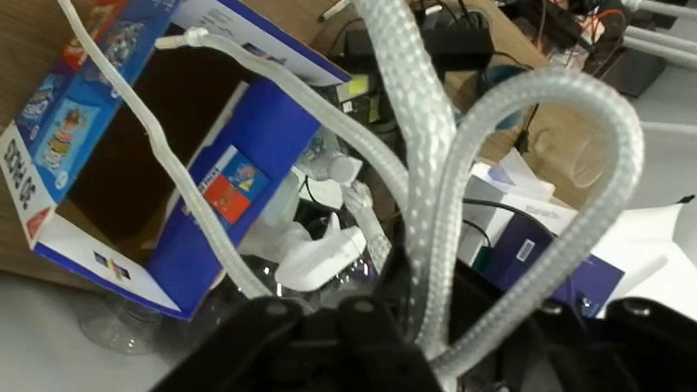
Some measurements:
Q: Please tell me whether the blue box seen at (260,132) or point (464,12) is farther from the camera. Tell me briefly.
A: Point (464,12) is deeper.
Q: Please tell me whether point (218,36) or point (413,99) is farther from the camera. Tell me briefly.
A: Point (218,36) is deeper.
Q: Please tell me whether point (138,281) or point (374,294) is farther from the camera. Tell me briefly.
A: Point (138,281) is deeper.
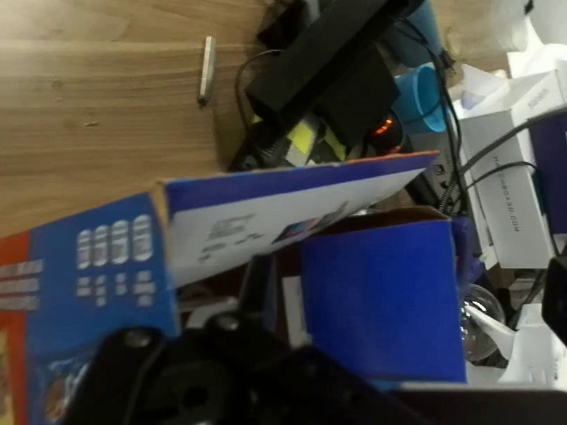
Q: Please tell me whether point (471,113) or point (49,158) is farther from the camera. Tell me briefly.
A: Point (471,113) is deeper.
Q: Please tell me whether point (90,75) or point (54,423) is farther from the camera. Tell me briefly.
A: Point (90,75) is deeper.
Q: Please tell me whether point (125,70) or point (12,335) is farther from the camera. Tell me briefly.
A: Point (125,70) is deeper.
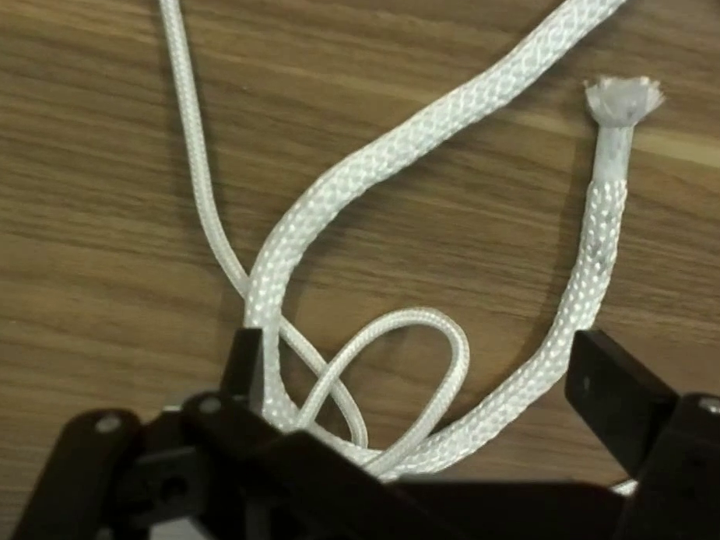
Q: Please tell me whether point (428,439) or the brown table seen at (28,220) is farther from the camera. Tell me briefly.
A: Point (428,439) is deeper.
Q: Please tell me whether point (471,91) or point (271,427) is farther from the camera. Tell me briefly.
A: Point (471,91) is deeper.
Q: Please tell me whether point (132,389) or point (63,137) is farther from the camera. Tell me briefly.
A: Point (132,389) is deeper.
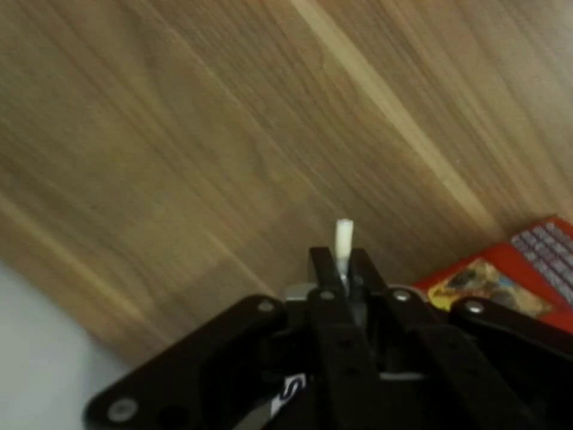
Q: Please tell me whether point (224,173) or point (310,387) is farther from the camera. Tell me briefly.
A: Point (224,173) is deeper.
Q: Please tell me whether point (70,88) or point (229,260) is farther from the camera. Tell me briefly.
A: Point (229,260) is deeper.
